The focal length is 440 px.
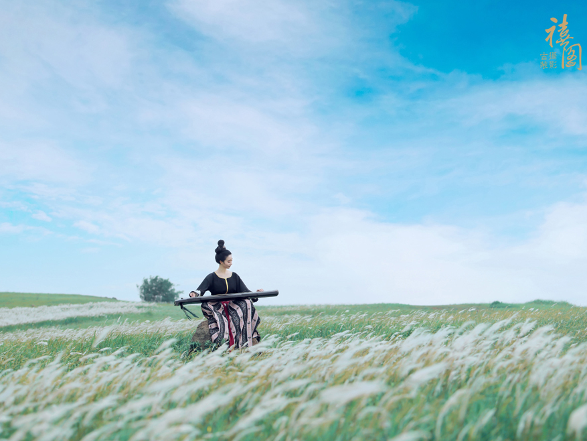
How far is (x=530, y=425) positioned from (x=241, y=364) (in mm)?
2908

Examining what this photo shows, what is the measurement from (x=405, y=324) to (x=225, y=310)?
491 centimetres

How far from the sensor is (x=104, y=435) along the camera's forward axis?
124 inches

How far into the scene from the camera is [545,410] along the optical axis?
135 inches

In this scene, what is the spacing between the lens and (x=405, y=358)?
4562 millimetres

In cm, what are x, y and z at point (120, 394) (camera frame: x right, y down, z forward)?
(-152, 154, 384)

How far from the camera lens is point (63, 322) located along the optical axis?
21.8 m

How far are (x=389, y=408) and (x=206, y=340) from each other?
6.03 metres

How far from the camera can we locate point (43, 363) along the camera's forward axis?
23.8 feet

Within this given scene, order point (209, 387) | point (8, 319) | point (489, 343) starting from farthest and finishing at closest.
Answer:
point (8, 319)
point (489, 343)
point (209, 387)

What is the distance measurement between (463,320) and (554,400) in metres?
9.50

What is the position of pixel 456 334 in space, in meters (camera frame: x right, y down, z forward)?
(2.35, 1.64, 6.34)

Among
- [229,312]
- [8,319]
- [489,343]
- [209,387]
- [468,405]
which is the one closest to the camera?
[468,405]

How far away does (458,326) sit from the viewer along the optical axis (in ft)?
35.7

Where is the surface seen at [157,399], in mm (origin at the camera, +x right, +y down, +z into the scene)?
(-981, 1296, 3148)

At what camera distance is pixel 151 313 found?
2555 cm

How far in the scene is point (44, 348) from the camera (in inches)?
357

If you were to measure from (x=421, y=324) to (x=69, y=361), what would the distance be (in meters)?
7.95

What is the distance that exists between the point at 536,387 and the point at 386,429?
1869 mm

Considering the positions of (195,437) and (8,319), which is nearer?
(195,437)

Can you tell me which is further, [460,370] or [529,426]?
[460,370]

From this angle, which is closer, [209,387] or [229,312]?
[209,387]

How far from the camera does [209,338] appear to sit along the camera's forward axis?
8866 mm
